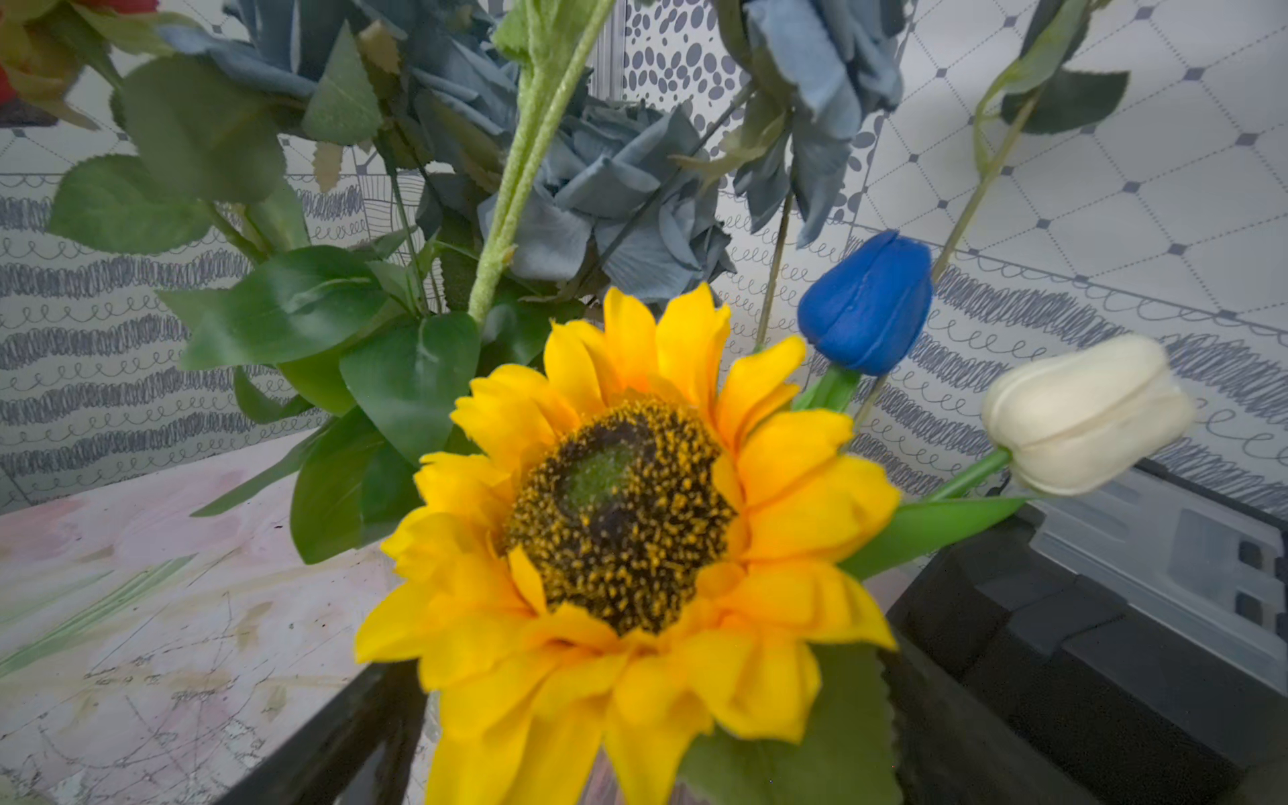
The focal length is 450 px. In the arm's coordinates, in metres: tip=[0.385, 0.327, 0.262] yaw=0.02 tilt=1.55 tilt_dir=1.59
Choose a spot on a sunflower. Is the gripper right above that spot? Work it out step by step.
Sunflower: pixel (628, 530)
Spot straight below the gripper: (640, 650)
Gap right in the image ≈ -0.006 m
Gap up in the image ≈ -0.002 m
Image right, in the arm's axes = (cos(yaw), sin(yaw)) = (cos(0.02), sin(0.02)) = (1.000, 0.020)
Image up, in the arm's axes = (-sin(yaw), cos(yaw)) = (-0.020, 1.000)
Move = gap right * image right + gap up * image up = -0.006 * (1.000, 0.020) + (-0.002) * (-0.020, 1.000) = (-0.006, -0.002) m
New position = tip + move = (0.385, 0.327) + (-0.006, -0.002) = (0.379, 0.325) m
Distance to move = sqrt((-0.006)^2 + (-0.002)^2) = 0.006 m
Lined up (within 0.02 m)? 0.006 < 0.02, so yes
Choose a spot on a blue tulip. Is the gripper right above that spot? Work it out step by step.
Blue tulip: pixel (867, 302)
Spot straight below the gripper: (640, 650)
Gap right in the image ≈ 0.063 m
Gap up in the image ≈ 0.074 m
Image right, in the arm's axes = (cos(yaw), sin(yaw)) = (cos(0.02), sin(0.02)) = (1.000, 0.020)
Image up, in the arm's axes = (-sin(yaw), cos(yaw)) = (-0.020, 1.000)
Move = gap right * image right + gap up * image up = 0.063 * (1.000, 0.020) + 0.074 * (-0.020, 1.000) = (0.062, 0.075) m
New position = tip + move = (0.385, 0.327) + (0.062, 0.075) = (0.447, 0.402) m
Distance to move = sqrt(0.062^2 + 0.075^2) = 0.097 m
Lined up (within 0.02 m)? 0.097 >= 0.02, so no
